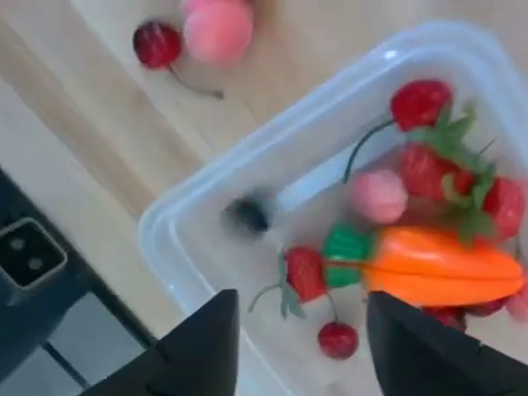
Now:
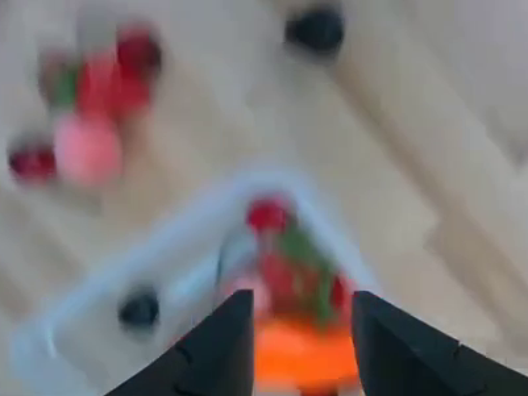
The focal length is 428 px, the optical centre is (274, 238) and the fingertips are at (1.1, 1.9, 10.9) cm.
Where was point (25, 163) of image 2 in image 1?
[152, 41]
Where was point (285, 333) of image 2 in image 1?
[417, 244]
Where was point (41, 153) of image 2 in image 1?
[168, 31]
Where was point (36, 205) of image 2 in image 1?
[157, 95]
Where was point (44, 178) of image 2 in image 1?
[167, 61]
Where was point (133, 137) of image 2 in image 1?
[265, 14]
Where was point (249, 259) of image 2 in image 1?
[387, 154]
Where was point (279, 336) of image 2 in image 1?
[410, 246]
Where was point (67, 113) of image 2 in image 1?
out of view
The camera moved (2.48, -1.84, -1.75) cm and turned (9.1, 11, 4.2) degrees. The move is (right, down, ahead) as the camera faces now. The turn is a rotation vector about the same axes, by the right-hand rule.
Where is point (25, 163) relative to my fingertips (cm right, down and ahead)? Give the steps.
In image 1: (152, 41)
Lens distortion: small
Without the rotation = (152, 41) rotated by (-9.1, -11, -4.2) degrees = (55, 119)
Disparity in y = 119 − 163 = -44 px
Pixels from centre = 119 − 238 = -119 px
Depth = (focal length × move down − pixels from centre × move ahead) / disparity = (428 × (-1.84) − (-119) × (-1.75)) / (-44) = (-787.52 − 208.25) / (-44) = -995.77 / (-44) = 22.6 cm
Right of the camera ≈ -13.3 cm
Down from the camera ≈ -4.0 cm
Offset = (right, down, depth) − fingertips = (-13.3, -4.0, 22.6) − (1.1, 1.9, 10.9) = (-14.4, -5.9, 11.7) cm
Between the fingers? no
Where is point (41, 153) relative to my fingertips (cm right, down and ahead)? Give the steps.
In image 1: (168, 31)
Lens distortion: small
Without the rotation = (168, 31) rotated by (-9.1, -11, -4.2) degrees = (72, 110)
Disparity in y = 110 − 153 = -43 px
Pixels from centre = 110 − 238 = -128 px
Depth = (focal length × move down − pixels from centre × move ahead) / disparity = (428 × (-1.84) − (-128) × (-1.75)) / (-43) = (-787.52 − 224) / (-43) = -1011.52 / (-43) = 23.5 cm
Right of the camera ≈ -13.0 cm
Down from the camera ≈ -4.7 cm
Offset = (right, down, depth) − fingertips = (-13.0, -4.7, 23.5) − (1.1, 1.9, 10.9) = (-14.1, -6.6, 12.6) cm
Between the fingers? no
